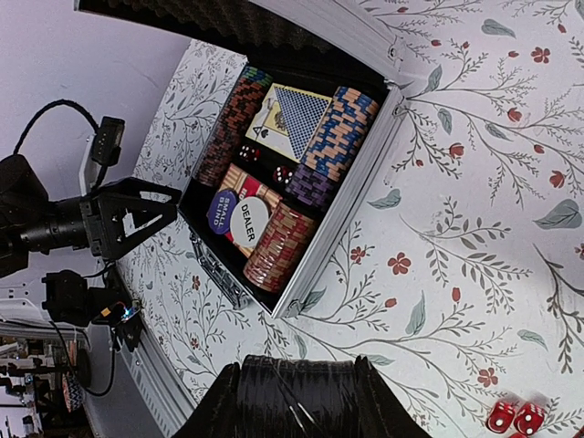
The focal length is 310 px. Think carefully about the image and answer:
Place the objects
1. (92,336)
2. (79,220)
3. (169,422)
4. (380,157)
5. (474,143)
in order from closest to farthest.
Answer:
(474,143), (380,157), (79,220), (169,422), (92,336)

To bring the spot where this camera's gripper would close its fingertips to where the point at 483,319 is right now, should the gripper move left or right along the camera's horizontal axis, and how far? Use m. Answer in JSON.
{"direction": "right", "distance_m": 0.123}

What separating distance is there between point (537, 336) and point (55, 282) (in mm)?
607

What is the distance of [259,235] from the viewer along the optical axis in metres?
0.271

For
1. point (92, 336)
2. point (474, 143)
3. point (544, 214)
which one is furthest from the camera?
point (92, 336)

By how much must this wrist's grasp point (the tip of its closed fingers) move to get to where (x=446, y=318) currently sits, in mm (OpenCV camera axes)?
(103, 16, 93)

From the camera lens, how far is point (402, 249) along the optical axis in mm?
217

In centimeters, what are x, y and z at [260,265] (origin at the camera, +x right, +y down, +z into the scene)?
(-2.6, 3.9, 24.3)

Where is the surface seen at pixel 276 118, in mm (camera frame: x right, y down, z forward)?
(-16, -95, 290)

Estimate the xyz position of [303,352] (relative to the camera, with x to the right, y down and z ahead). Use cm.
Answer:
(0.9, 11.8, 25.3)

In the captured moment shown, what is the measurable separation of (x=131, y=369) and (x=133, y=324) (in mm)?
96

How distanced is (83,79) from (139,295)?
0.444 metres

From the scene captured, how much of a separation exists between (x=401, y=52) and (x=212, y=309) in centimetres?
31.9

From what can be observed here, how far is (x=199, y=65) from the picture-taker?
0.492 m

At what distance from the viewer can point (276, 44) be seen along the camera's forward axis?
27.7 centimetres

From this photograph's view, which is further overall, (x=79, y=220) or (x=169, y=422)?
(x=169, y=422)

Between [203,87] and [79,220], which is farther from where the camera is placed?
[203,87]

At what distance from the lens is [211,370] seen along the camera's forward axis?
326 mm

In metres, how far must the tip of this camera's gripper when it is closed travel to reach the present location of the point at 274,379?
0.016

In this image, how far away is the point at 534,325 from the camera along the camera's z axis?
0.147m

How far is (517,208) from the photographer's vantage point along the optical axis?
0.168 meters

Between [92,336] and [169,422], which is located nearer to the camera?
[169,422]

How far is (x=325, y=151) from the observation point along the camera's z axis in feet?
0.737

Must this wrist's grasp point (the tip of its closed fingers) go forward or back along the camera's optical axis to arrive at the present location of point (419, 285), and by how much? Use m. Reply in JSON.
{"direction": "forward", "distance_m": 0.111}

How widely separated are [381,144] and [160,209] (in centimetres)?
21.5

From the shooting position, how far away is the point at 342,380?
81 millimetres

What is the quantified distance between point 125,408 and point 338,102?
2.097 feet
